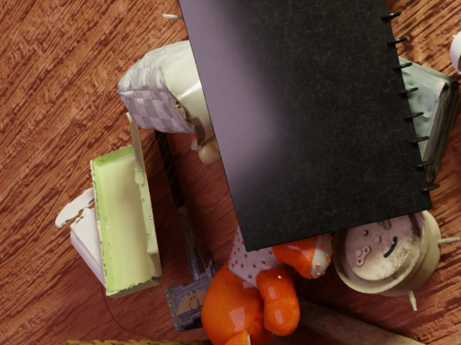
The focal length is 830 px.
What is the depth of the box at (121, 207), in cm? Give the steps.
Edge pixels: (130, 117), (151, 286)
Physical size ≈ 19.8 cm
Size in the image = √((151 - 130)² + (286 - 117)²) = 170 px
Depth = focal length · physical size / size in the image = 830 · 19.8 / 170 = 96.7 cm
